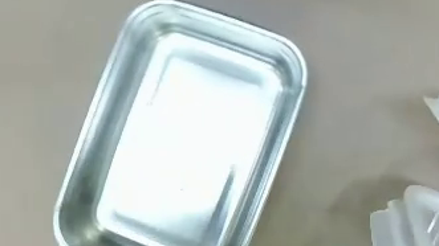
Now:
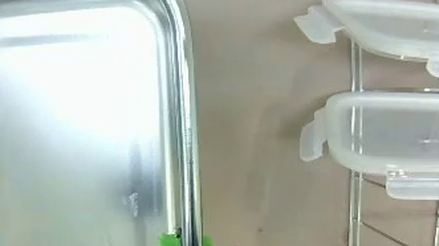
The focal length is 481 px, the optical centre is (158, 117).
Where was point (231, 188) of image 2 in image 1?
out of view
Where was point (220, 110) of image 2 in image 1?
[309, 163]
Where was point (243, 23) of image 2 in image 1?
[365, 84]
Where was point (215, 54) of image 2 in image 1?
[326, 105]
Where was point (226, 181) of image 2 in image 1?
[285, 237]
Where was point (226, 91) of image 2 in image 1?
[322, 147]
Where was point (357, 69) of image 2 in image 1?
out of view
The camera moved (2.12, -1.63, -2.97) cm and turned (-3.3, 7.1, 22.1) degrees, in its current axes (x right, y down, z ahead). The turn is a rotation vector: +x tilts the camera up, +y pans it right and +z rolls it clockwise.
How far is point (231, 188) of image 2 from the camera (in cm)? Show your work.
Same point in image 1: out of view, so can't triangulate
Depth by eye ≈ 39.4 cm
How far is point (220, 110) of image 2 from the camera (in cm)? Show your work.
Same point in image 1: (309, 163)
Lens distortion: too large to triangulate
Depth by eye ≈ 39.2 cm
